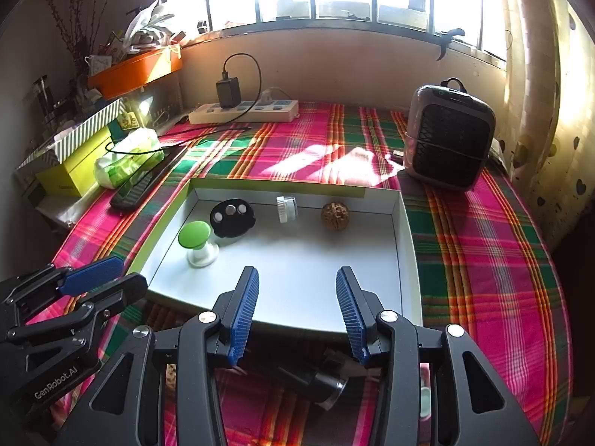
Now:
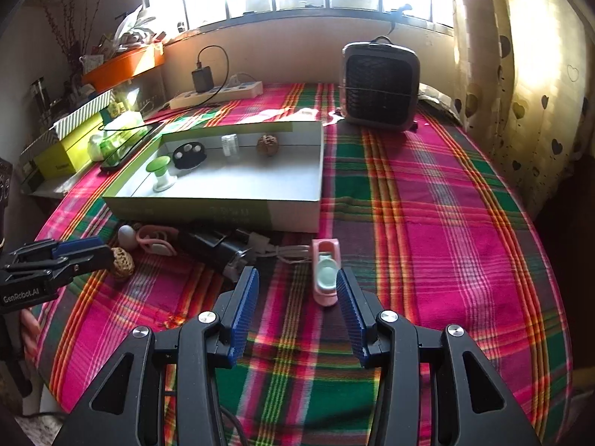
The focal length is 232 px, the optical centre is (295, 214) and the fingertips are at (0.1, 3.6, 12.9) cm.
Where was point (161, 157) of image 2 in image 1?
[198, 223]
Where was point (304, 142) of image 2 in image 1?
[374, 210]
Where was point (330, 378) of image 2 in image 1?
out of view
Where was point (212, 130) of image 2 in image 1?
[260, 184]
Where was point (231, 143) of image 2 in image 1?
[290, 210]
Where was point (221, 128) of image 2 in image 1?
[271, 181]
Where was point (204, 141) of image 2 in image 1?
[250, 196]
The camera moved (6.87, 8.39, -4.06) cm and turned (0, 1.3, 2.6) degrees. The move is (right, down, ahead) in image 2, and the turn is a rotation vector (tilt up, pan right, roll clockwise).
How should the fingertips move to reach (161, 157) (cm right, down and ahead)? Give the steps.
Match in image 1: (198, 223)
Lens distortion: too large to triangulate
Depth by eye ≈ 24.7 cm
Right of the camera ≈ -16.6 cm
Down from the camera ≈ -7.1 cm
From the fingertips = (right, down, depth) - fingertips = (-16.6, -7.1, 24.7) - (0.1, 3.6, 12.9) = (-16.7, -10.7, 11.8) cm
Between the fingers? no
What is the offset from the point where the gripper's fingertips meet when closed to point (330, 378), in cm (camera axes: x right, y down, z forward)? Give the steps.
Match in image 1: out of view, so can't triangulate
Depth by eye ≈ 11.1 cm
Right of the camera ≈ 2.1 cm
Down from the camera ≈ 9.7 cm
From the fingertips = (right, down, depth) - fingertips = (2.1, 9.7, 11.1) - (0.1, 3.6, 12.9) = (2.0, 6.1, -1.8) cm
Between the fingers? no
